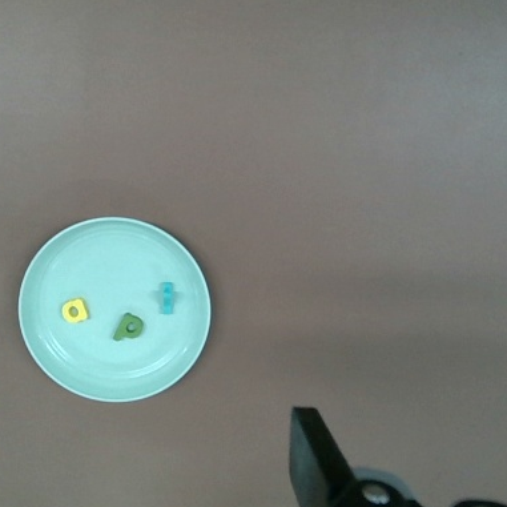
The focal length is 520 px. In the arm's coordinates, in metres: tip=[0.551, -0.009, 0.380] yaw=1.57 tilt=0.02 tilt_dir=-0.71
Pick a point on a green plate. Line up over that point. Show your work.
Green plate: pixel (52, 349)
Spot straight below the gripper: (169, 242)
Offset right in the image ~ -0.128 m
Offset up in the image ~ -0.119 m
Image right, in the arm's axes = (cos(yaw), sin(yaw)) = (cos(1.57), sin(1.57)) = (0.001, 1.000)
Image up, in the arm's axes = (-sin(yaw), cos(yaw)) = (-1.000, 0.001)
Move = offset right * image right + offset up * image up = -0.128 * (0.001, 1.000) + (-0.119) * (-1.000, 0.001) = (0.119, -0.128) m
New position = tip + move = (0.551, -0.009) + (0.119, -0.128) = (0.670, -0.137) m
Distance to move = sqrt(0.119**2 + (-0.128)**2) = 0.175 m
Lined up already (within 0.02 m)? 0.175 >= 0.02, so no
